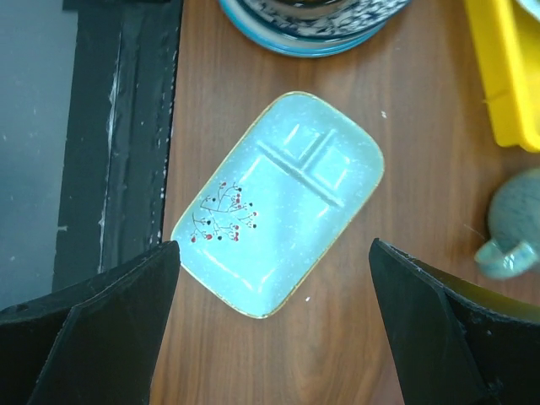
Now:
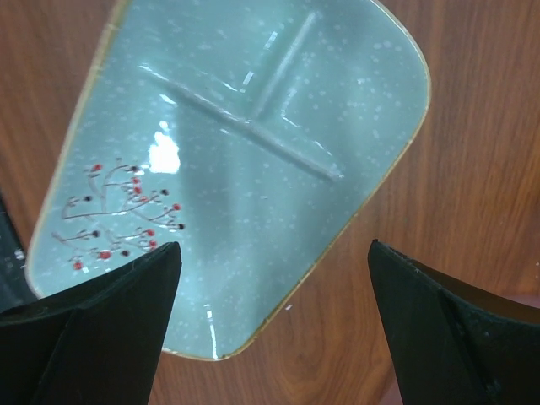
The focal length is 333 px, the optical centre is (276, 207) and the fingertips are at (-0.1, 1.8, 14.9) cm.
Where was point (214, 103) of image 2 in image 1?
[285, 162]
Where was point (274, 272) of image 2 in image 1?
[302, 259]
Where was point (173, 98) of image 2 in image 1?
[267, 158]
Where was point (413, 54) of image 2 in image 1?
[376, 148]
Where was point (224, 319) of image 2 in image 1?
[267, 291]
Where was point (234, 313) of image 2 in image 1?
[274, 288]
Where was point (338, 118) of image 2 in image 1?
[342, 176]
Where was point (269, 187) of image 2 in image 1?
[305, 208]
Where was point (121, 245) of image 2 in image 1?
[219, 233]
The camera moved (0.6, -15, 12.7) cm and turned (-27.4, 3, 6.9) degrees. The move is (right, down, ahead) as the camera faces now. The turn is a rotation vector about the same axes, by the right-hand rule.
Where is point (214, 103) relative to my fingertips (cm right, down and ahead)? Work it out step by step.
Same point in image 1: (285, 162)
Lens distortion: small
Corrected for the turn = (285, 162) rotated by (27.4, -3, -6.9) degrees = (250, -26)
Shift in y = -26 − 103 = -129 px
Pixels from centre = -26 − 207 = -233 px
Depth = (focal length × move down − pixels from centre × move ahead) / shift = (333 × (-15) − (-233) × 12.7) / (-129) = (-4995 − (-2959.1)) / (-129) = -2035.9 / (-129) = 15.8 cm
Right of the camera = (x − centre x) × depth / focal length = (214 − 276) × 15.8 / 333 = -2.9 cm
Down from the camera = (y − centre y) × depth / focal length = (103 − 207) × 15.8 / 333 = -4.9 cm
Offset = (right, down, depth) − fingertips = (-2.9, -4.9, 15.8) − (-0.1, 1.8, 14.9) = (-2.8, -6.7, 0.9) cm
Would closing now pinch that exact spot? no
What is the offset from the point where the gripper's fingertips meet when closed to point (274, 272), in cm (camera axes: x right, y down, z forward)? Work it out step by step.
Same point in image 1: (302, 259)
Lens distortion: small
Corrected for the turn = (302, 259) rotated by (27.4, -3, -6.9) degrees = (281, 93)
Shift in y = 93 − 272 = -179 px
Pixels from centre = 93 − 207 = -114 px
Depth = (focal length × move down − pixels from centre × move ahead) / shift = (333 × (-15) − (-114) × 12.7) / (-179) = (-4995 − (-1447.8)) / (-179) = -3547.2 / (-179) = 19.8 cm
Right of the camera = (x − centre x) × depth / focal length = (274 − 276) × 19.8 / 333 = -0.1 cm
Down from the camera = (y − centre y) × depth / focal length = (272 − 207) × 19.8 / 333 = 3.9 cm
Offset = (right, down, depth) − fingertips = (-0.1, 3.9, 19.8) − (-0.1, 1.8, 14.9) = (0.0, 2.1, 4.9) cm
Would closing now pinch that exact spot? no
